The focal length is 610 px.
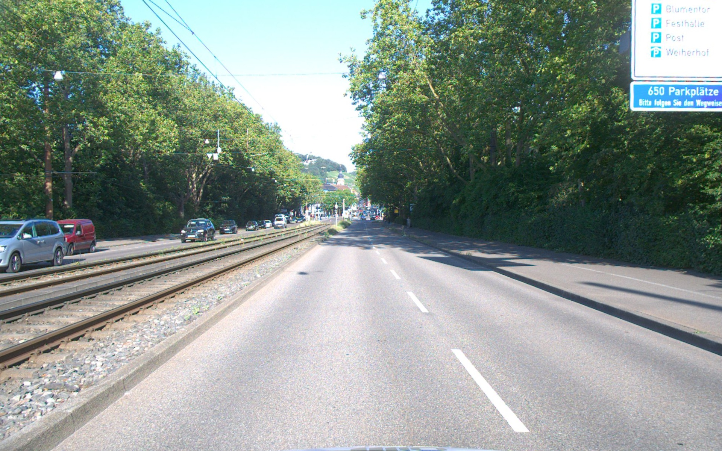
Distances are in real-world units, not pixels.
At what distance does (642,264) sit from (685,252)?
6.76 feet

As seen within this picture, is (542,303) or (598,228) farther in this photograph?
(598,228)

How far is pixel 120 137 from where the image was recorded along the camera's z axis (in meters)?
43.9

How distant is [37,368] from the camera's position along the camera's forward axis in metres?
5.77

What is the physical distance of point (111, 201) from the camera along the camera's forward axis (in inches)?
2020

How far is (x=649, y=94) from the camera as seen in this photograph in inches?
442

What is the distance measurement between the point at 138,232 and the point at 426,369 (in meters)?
54.7

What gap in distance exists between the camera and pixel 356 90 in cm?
3666

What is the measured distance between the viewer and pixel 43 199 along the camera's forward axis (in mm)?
41369

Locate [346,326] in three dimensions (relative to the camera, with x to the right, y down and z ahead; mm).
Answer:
(-296, 1435, 8718)

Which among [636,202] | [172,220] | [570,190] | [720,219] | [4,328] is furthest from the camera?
[172,220]

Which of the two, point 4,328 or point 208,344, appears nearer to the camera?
point 208,344

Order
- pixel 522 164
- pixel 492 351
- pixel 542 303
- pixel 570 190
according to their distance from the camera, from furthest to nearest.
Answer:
pixel 522 164, pixel 570 190, pixel 542 303, pixel 492 351

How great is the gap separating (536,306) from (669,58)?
503 centimetres

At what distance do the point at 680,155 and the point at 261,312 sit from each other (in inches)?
494

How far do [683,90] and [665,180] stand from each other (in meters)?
5.97

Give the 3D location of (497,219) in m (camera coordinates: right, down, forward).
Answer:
(8.26, -0.13, 38.47)

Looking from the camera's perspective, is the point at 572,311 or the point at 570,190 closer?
the point at 572,311

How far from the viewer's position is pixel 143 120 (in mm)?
38633

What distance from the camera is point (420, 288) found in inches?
541

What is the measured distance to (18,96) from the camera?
29244 millimetres

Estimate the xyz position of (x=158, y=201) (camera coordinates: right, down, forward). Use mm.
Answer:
(-22394, -2058, 65185)

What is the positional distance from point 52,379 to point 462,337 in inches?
191
